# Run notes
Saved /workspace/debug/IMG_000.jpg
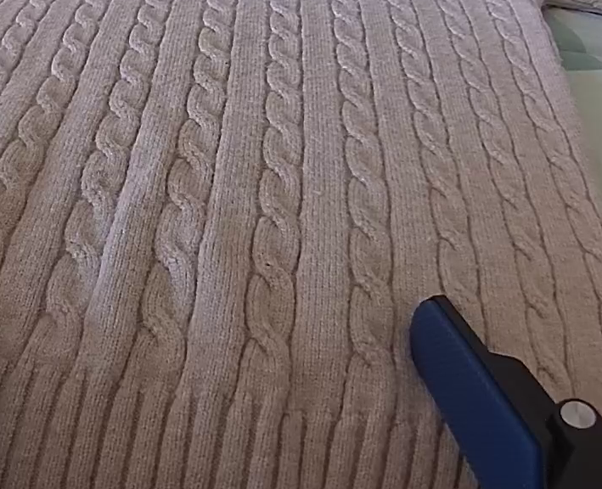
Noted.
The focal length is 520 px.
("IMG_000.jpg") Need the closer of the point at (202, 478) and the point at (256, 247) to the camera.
point at (202, 478)
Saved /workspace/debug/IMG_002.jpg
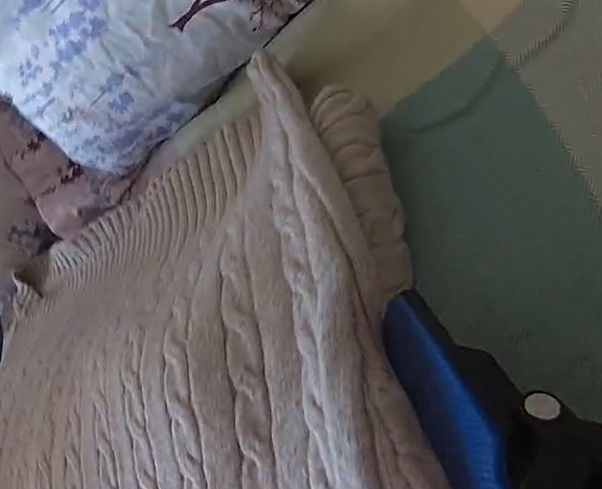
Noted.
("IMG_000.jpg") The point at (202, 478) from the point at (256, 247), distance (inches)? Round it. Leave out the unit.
2
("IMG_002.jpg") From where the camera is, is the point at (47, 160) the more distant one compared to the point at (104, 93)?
Yes.
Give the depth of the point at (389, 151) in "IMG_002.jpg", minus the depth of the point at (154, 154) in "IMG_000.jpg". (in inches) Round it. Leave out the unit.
2
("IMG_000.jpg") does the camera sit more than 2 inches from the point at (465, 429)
Yes.
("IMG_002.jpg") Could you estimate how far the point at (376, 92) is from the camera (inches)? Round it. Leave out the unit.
7
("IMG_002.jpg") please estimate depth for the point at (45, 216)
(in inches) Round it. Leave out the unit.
12
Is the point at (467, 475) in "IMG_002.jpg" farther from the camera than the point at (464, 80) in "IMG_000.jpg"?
No.
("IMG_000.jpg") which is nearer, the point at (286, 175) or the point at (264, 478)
point at (264, 478)
